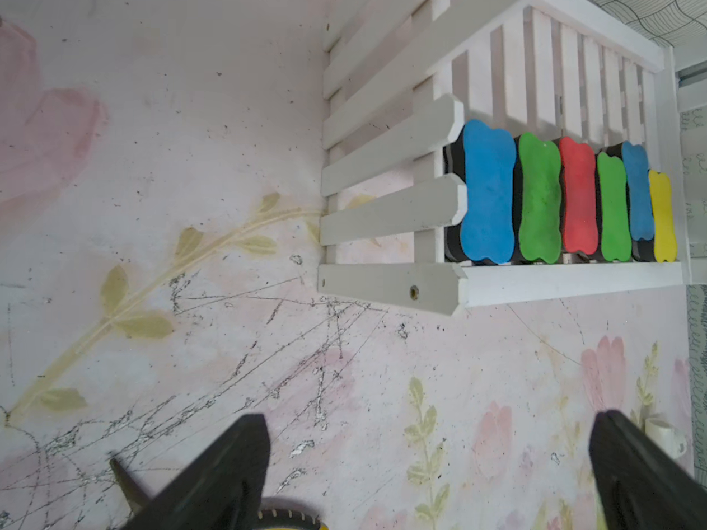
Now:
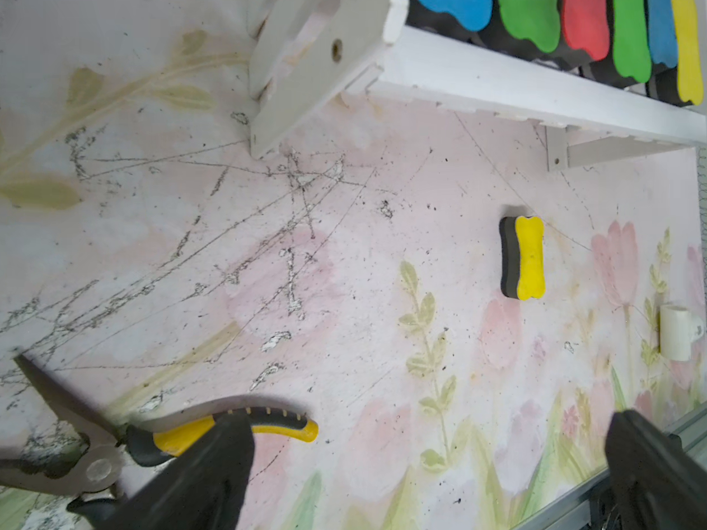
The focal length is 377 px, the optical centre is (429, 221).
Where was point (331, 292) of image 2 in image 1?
[350, 405]
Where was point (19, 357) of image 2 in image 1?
[112, 459]
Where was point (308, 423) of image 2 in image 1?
[321, 527]
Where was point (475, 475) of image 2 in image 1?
out of view
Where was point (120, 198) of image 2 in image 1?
[201, 328]
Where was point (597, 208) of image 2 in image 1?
[588, 324]
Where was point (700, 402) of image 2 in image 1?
hidden
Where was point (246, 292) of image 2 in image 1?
[283, 406]
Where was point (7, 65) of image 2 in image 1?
[140, 229]
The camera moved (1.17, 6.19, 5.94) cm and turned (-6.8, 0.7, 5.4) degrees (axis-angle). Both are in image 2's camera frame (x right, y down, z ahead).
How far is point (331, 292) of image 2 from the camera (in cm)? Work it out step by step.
In image 1: (350, 405)
Lens distortion: small, but non-square pixels can throw off triangulation
Depth ≈ 25.6 cm
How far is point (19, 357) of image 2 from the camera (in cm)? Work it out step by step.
In image 1: (112, 459)
Lens distortion: small, but non-square pixels can throw off triangulation
Depth ≈ 16.7 cm
